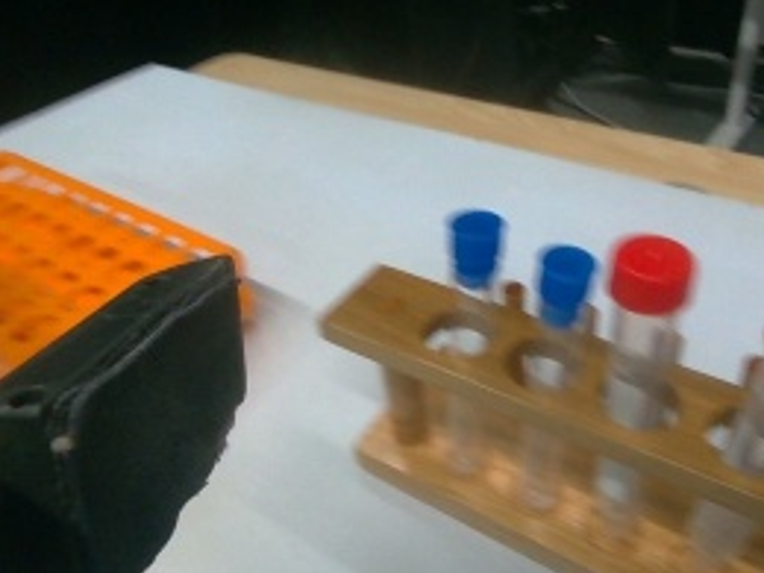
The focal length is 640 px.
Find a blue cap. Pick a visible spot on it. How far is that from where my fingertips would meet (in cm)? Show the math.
Where the fingertips would meet: pixel (531, 283), depth ≈ 11.2 cm
Blue cap: pixel (565, 274), depth ≈ 16.9 cm
Forward = object depth - fingertip depth = 16.9 - 11.2 = 5.7 cm
Right of the fingertips ≈ 1.4 cm
Down from the fingertips ≈ 0.1 cm
Total distance = sqrt(forward^2 + right^2 + down^2) = sqrt(5.7^2 + 1.4^2 + 0.1^2) = 5.9 cm
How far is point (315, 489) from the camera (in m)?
0.258
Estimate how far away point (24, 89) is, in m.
1.113
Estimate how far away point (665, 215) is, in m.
0.394
